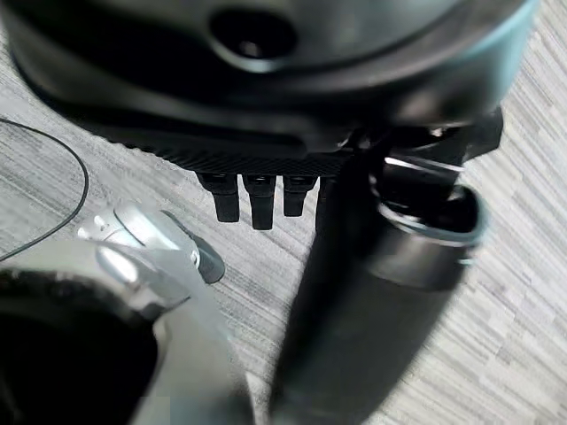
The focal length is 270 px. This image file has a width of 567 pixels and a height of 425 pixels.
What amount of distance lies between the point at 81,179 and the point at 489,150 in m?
0.649

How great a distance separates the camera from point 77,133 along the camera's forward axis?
1.706ft

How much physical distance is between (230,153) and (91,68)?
0.104ft

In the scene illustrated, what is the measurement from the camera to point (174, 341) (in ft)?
0.382

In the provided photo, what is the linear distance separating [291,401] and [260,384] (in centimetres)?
57.5

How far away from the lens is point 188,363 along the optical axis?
11.2cm

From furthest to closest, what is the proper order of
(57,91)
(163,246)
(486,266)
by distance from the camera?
(486,266)
(163,246)
(57,91)

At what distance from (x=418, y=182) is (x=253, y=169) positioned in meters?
0.050

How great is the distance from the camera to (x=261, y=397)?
604 mm

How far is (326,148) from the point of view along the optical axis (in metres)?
0.068

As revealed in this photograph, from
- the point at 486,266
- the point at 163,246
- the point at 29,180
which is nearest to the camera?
the point at 163,246

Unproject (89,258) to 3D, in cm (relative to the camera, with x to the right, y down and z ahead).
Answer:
(-10.1, 1.7, 13.1)

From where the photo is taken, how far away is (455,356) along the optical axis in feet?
2.486

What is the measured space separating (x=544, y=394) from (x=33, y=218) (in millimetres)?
1472

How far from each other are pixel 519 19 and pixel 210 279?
1.936 ft

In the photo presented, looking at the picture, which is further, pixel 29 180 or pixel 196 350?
pixel 29 180

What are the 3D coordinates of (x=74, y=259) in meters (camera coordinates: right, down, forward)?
(-0.104, 0.018, 0.127)

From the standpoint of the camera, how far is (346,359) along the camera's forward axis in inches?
3.14

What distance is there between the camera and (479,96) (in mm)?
54

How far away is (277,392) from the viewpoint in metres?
0.116

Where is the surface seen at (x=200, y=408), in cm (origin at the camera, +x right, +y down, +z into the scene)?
(-3.6, 7.1, 10.3)

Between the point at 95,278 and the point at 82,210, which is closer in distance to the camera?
the point at 95,278

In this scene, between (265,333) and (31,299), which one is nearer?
(31,299)
